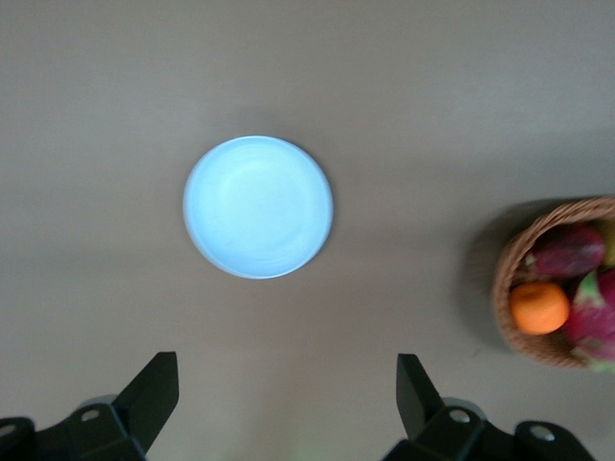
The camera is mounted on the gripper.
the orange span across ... 0.077 m.
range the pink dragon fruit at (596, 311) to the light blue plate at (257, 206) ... 0.468 m.
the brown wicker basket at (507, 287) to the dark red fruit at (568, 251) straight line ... 0.086 m.
